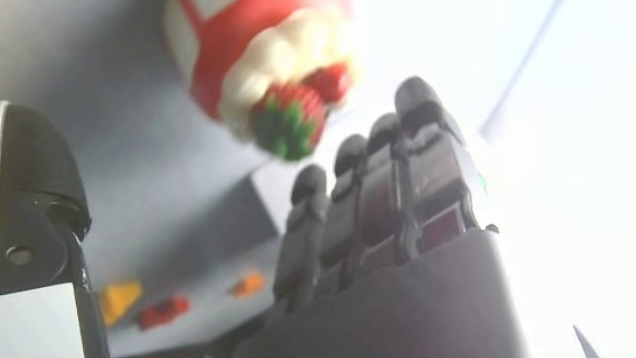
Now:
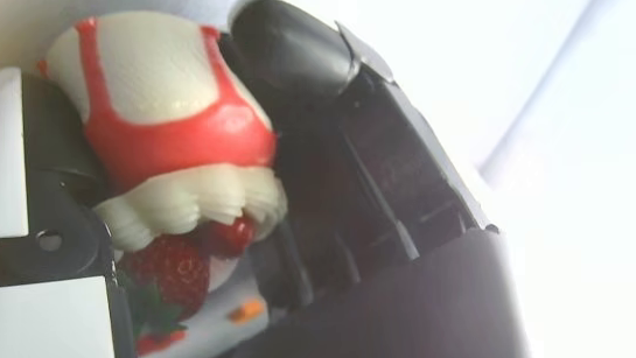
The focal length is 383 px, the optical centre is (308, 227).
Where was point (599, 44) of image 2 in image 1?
[587, 3]
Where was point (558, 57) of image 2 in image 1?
[548, 18]
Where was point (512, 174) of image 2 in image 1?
[506, 142]
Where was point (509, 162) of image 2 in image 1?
[502, 130]
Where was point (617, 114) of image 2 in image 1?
[606, 73]
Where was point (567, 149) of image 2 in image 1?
[558, 112]
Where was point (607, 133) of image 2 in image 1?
[596, 93]
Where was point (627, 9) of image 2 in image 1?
out of view
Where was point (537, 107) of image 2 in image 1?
[529, 71]
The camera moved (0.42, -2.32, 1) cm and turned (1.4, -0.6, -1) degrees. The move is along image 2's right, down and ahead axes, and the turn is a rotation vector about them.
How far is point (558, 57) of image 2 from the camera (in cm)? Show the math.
In image 1: (548, 18)
Lens distortion: small
Without the rotation = (548, 18) rotated by (-1.4, 0.6, 1) degrees = (554, 33)
Disparity in y = 33 - 57 = -24 px
Pixels from centre = 33 - 227 = -194 px
Depth = (focal length * move down - pixels from centre * move ahead) / disparity = (383 * (-2.32) - (-194) * 1) / (-24) = (-888.56 - (-194)) / (-24) = -694.56 / (-24) = 28.9 cm
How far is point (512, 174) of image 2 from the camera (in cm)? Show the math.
In image 1: (506, 142)
Lens distortion: small
Without the rotation = (506, 142) rotated by (-1.4, 0.6, 1) degrees = (511, 155)
Disparity in y = 155 - 174 = -19 px
Pixels from centre = 155 - 227 = -72 px
Depth = (focal length * move down - pixels from centre * move ahead) / disparity = (383 * (-2.32) - (-72) * 1) / (-19) = (-888.56 - (-72)) / (-19) = -816.56 / (-19) = 43.0 cm
